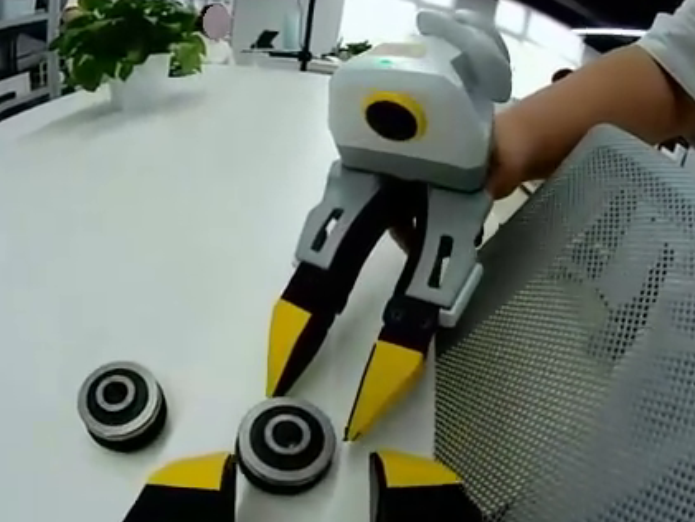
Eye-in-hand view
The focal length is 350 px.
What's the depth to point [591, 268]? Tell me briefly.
The depth of point [591, 268] is 17.0 cm.
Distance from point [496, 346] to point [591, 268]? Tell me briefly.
The distance separating point [591, 268] and point [496, 346] is roughly 8.1 cm.
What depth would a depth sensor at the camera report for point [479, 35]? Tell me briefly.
Point [479, 35] has a depth from the camera of 11.9 cm.
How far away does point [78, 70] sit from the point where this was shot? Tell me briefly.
The z-distance from the camera to point [78, 70] is 48.8 cm.
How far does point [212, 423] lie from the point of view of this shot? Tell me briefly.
The camera is separated from point [212, 423] by 14.3 cm.
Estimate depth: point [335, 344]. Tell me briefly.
The camera's distance to point [335, 344] comes out to 20.2 cm.
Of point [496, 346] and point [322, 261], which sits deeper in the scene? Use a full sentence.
Given point [496, 346] and point [322, 261], the farther one from the lens is point [496, 346].
